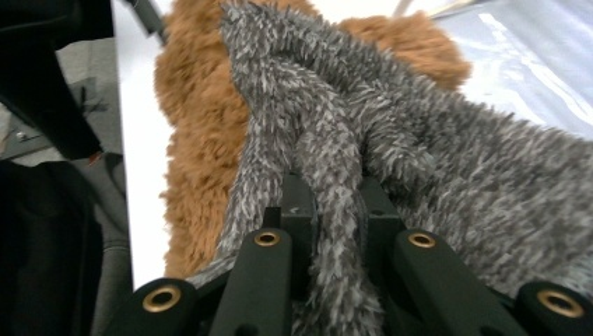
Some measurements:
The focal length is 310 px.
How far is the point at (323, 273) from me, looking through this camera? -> Approximately 7.6cm.
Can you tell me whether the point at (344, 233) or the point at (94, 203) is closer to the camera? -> The point at (344, 233).
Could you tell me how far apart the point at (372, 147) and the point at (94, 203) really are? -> Approximately 35.7cm.
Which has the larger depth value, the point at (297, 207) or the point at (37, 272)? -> The point at (37, 272).
